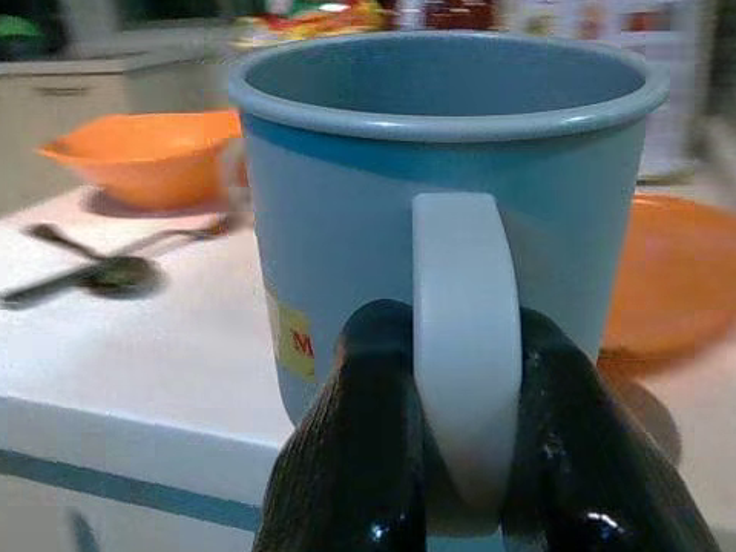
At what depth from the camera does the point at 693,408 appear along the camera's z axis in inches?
9.19

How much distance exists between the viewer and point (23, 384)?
0.977 ft

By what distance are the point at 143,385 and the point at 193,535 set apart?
0.082 m

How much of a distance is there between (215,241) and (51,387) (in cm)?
17.2

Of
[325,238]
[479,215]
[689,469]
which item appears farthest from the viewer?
[689,469]

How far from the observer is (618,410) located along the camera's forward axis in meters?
0.062

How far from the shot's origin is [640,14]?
1.390ft

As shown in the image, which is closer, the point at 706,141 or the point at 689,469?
the point at 689,469

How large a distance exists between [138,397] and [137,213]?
0.271 m

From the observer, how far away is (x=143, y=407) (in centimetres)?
27.2

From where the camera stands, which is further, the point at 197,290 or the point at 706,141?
the point at 706,141

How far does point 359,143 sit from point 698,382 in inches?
8.34

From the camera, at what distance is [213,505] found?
29.0 centimetres

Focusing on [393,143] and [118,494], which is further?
[118,494]

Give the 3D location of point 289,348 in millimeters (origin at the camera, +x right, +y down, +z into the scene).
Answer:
(-19, 17, 148)

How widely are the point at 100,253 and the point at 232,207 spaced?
10.9cm

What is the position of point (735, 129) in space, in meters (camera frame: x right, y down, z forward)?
(0.266, -0.106, 0.436)

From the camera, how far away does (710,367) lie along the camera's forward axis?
0.254 m

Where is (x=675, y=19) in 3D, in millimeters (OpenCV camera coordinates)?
(213, -178, 418)

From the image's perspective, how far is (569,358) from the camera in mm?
68

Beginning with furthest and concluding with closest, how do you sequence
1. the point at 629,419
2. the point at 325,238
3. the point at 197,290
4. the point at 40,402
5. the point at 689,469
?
the point at 197,290 → the point at 40,402 → the point at 689,469 → the point at 325,238 → the point at 629,419

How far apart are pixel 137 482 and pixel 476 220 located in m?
0.277

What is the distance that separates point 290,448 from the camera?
65 millimetres
